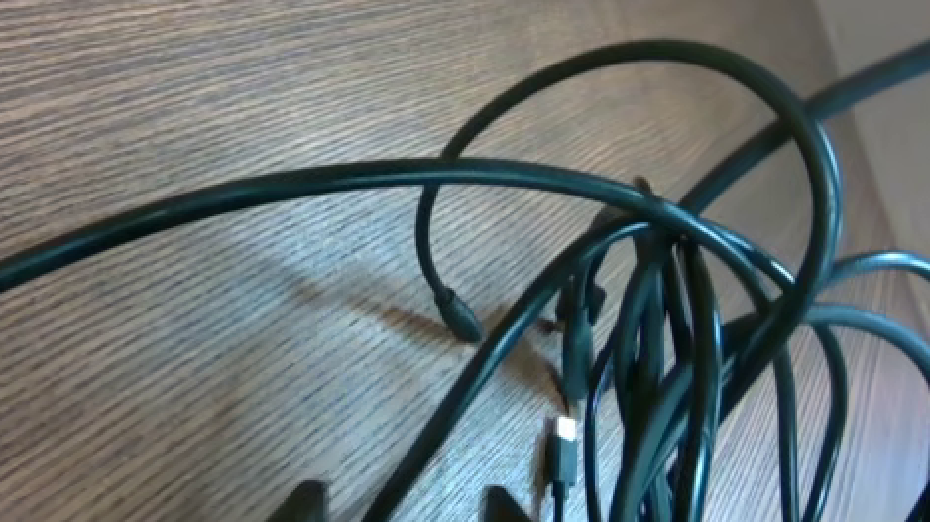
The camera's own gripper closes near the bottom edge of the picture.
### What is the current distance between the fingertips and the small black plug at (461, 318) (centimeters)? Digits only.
10.4

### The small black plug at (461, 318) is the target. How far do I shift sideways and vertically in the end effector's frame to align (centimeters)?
1.6 to the right, 2.2 down

